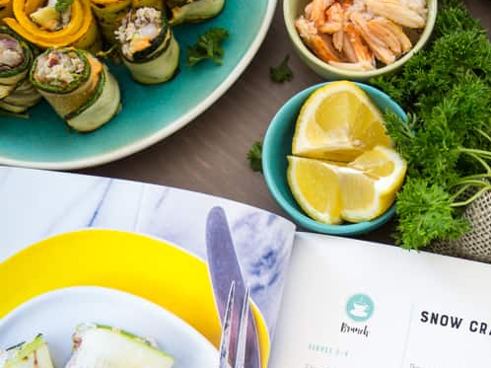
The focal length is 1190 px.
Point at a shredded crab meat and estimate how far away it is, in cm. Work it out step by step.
Position in the image: (361, 15)
Edge pixels: (296, 21), (427, 9)
Size in pixels = √((427 − 296)² + (21 − 9)²) = 132 px
Physical size ≈ 6.9 cm
Depth = focal length × physical size ÷ size in pixels = 1190 × 6.9 ÷ 132 = 62.2 cm
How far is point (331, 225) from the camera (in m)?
0.600
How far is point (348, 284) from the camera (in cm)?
60.8
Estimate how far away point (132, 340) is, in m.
0.583
